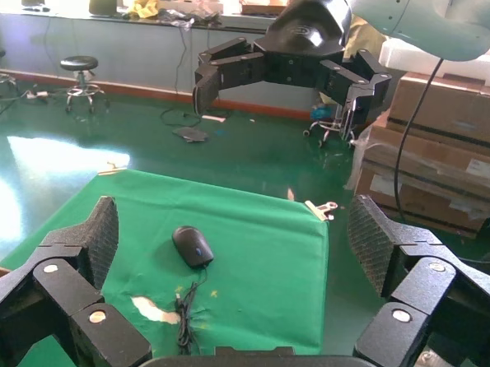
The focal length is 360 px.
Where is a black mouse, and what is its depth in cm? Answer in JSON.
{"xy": [193, 245], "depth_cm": 67.5}
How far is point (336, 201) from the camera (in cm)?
226.7
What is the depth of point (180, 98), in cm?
354.7
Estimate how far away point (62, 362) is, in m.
0.51
